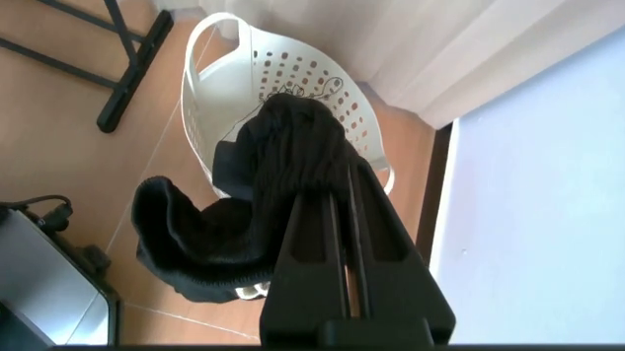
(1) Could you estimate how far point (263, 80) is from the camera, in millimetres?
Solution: ~790 mm
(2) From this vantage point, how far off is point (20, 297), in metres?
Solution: ~0.516 m
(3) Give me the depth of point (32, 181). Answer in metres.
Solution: ~0.754 m
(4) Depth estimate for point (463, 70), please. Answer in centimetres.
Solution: ~85.5 cm
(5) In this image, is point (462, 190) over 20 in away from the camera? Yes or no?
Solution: yes
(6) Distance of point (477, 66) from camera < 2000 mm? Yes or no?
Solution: yes
